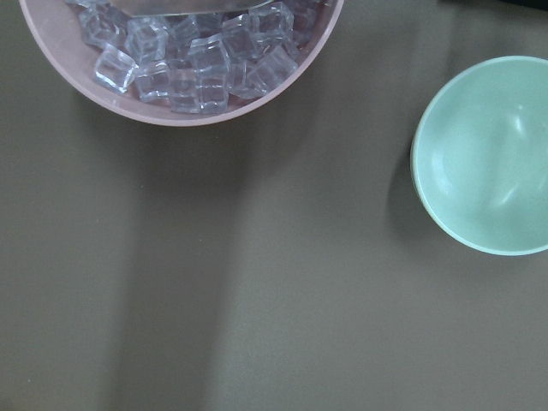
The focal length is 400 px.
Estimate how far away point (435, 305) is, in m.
0.333
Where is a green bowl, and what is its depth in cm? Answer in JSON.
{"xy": [480, 149], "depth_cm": 31.8}
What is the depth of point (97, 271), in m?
0.342
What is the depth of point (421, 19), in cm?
31.9
